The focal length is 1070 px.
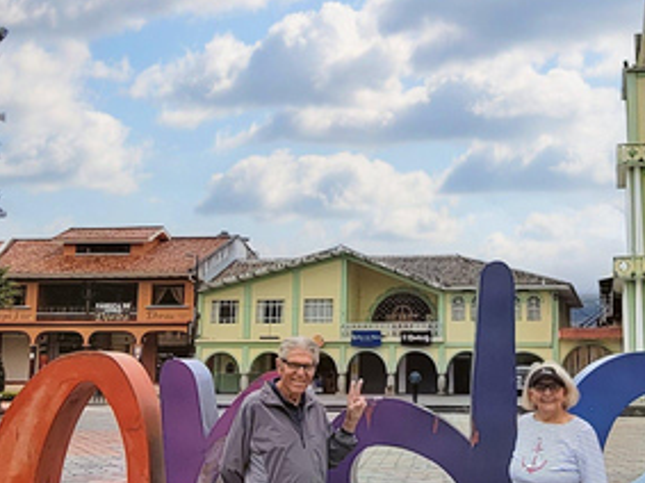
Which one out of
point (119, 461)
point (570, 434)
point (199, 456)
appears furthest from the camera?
point (119, 461)

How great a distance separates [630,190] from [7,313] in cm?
2522

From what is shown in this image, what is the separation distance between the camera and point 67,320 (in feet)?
148

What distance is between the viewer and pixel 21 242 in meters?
49.1

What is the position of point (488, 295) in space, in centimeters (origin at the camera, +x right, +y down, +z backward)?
(88, 28, -562)

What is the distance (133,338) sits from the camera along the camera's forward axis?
151 feet

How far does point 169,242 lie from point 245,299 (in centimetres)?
591

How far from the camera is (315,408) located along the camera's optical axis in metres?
5.03

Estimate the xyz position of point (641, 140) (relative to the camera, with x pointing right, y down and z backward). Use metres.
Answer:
(11.44, -3.61, -37.27)

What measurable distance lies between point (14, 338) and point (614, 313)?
85.7 feet

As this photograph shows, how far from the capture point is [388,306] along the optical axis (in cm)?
4451

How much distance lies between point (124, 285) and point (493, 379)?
41.9 meters

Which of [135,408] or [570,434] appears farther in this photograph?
[135,408]

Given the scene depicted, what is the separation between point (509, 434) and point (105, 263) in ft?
140

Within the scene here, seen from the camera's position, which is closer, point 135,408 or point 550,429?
point 550,429

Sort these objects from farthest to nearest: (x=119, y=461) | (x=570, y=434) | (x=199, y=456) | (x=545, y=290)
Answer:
1. (x=545, y=290)
2. (x=119, y=461)
3. (x=199, y=456)
4. (x=570, y=434)

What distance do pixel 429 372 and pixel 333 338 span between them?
5134 mm

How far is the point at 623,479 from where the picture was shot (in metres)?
14.9

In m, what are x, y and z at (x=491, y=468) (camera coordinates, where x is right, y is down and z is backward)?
(0.85, 1.11, -5.38)

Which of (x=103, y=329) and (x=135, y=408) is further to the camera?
(x=103, y=329)

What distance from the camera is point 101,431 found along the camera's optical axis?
25981mm

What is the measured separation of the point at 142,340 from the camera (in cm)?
4618

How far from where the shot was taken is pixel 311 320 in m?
44.0
